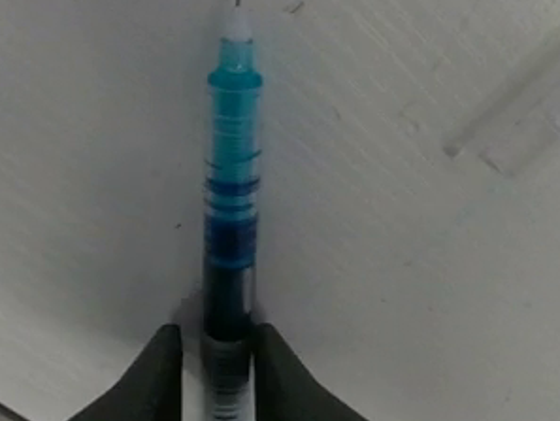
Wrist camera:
pixel of the blue pen: <232, 167>
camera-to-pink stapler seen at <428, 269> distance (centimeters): Not in frame
